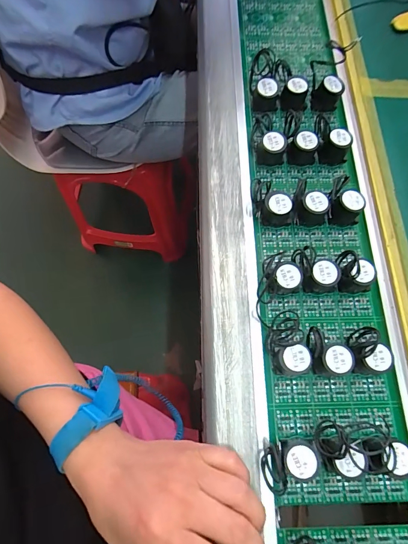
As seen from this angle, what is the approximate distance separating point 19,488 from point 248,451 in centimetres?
21.4

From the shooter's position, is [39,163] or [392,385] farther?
[39,163]

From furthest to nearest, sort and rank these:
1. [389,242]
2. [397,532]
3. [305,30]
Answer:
1. [305,30]
2. [389,242]
3. [397,532]

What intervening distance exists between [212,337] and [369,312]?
0.464 feet

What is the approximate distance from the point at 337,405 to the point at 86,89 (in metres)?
0.57

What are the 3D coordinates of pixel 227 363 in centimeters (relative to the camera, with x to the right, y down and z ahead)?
(1.9, 7.3, 26.9)

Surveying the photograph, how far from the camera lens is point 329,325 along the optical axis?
290 mm

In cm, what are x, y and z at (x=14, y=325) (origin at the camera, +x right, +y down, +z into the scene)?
(-17.6, 4.9, 31.2)

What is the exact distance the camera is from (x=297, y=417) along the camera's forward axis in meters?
0.27

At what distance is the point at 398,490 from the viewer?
0.25 m

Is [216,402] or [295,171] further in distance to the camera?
[295,171]

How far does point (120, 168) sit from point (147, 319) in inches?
22.91

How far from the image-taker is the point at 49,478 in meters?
0.32

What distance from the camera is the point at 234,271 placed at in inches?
11.51

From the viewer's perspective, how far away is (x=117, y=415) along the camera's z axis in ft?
0.90

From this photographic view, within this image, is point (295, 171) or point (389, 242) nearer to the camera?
point (389, 242)

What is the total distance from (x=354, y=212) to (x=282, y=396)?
17.4 centimetres

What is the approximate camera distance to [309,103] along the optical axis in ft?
1.18

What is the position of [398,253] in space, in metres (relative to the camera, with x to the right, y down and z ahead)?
(0.174, -0.017, 0.300)

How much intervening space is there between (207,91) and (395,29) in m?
0.23

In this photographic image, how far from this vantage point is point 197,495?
20.9 cm

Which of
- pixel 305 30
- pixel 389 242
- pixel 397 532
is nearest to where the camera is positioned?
pixel 397 532

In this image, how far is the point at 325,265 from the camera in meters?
0.28
